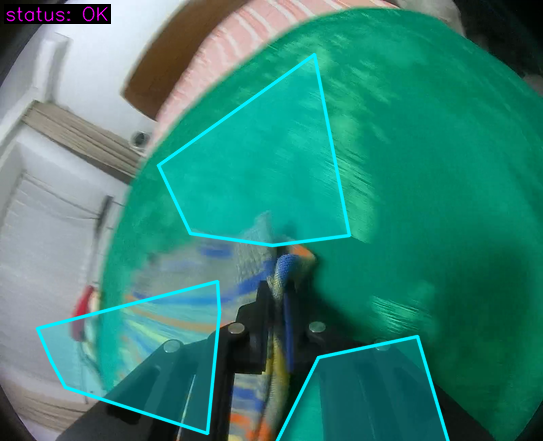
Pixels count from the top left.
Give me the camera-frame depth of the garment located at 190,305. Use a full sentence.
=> In this image, the depth of the garment located at 190,305 is roughly 19.6 cm.
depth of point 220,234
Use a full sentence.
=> From the viewpoint of this photo, point 220,234 is 20.7 cm away.
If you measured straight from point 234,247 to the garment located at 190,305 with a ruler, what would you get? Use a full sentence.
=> The garment located at 190,305 lies at a distance from point 234,247 of about 8.3 cm.
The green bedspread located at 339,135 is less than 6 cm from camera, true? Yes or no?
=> no
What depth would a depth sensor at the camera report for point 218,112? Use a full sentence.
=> Along the camera's viewing axis, point 218,112 is 39.2 cm out.
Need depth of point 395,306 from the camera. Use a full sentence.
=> Point 395,306 lies at roughly 8.7 cm from the camera.
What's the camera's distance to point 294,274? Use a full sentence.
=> Relative to the camera, point 294,274 sits at a depth of 11.8 cm.
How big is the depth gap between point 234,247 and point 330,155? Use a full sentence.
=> Along the optical axis, point 234,247 is offset behind point 330,155 by 3.7 cm.
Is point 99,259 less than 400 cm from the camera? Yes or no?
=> yes
